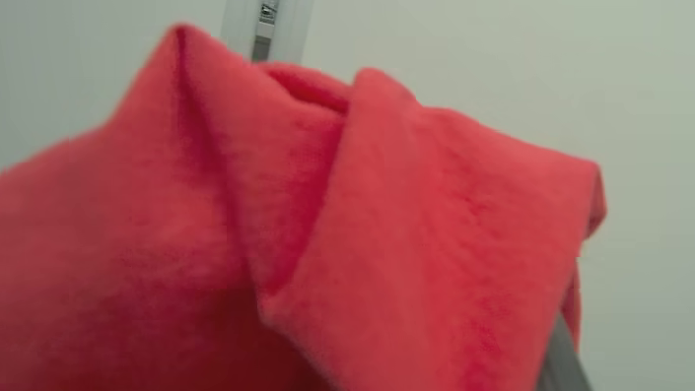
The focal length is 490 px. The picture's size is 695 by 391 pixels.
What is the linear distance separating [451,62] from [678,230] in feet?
1.76

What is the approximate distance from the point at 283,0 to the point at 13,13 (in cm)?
25.5

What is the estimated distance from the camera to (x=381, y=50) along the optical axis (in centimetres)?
58.9

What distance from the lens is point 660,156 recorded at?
72.5 cm

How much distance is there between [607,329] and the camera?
2.576ft

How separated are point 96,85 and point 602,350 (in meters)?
0.83

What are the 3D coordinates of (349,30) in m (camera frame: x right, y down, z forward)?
(0.002, -0.198, 0.574)

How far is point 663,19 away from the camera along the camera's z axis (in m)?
0.66

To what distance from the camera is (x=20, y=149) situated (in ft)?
1.78

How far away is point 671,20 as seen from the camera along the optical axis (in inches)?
26.13

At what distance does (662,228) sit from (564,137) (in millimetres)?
281

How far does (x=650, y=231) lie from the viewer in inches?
29.86

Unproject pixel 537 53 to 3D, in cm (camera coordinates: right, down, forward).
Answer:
(26.6, -19.8, 63.1)

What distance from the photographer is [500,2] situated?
0.60 m
